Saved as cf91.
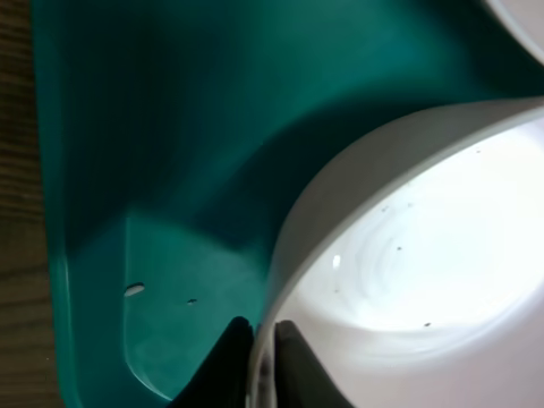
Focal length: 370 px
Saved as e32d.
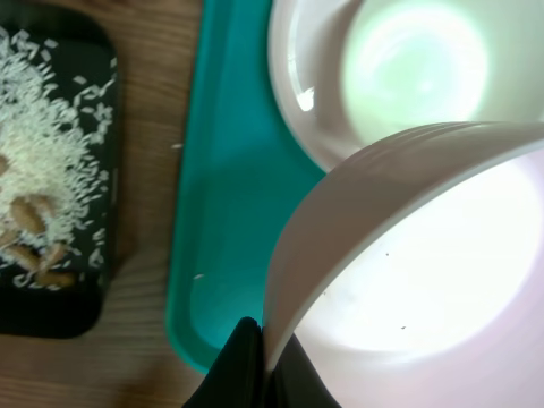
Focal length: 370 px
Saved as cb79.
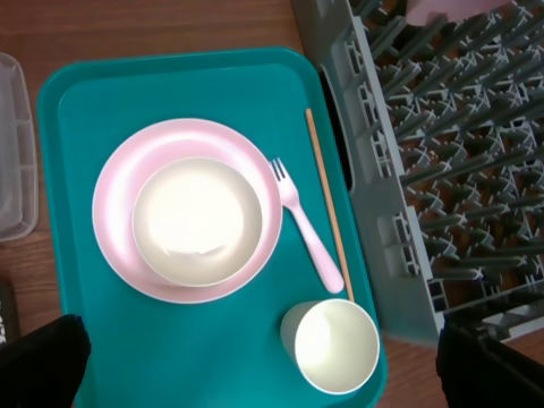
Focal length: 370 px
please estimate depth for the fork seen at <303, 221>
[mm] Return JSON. {"estimate_mm": 401}
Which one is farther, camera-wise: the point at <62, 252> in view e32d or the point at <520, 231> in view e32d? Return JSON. {"estimate": "point at <62, 252> in view e32d"}
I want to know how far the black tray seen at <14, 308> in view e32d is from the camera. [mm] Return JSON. {"estimate_mm": 250}
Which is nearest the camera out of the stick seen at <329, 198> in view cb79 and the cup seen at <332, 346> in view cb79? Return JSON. {"estimate": "cup"}
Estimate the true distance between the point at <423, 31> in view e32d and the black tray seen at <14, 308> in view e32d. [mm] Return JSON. {"estimate_mm": 326}
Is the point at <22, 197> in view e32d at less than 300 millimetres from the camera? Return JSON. {"estimate": true}
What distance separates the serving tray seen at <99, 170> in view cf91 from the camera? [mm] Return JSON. {"estimate_mm": 93}
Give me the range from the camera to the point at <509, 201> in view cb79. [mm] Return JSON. {"estimate_mm": 460}
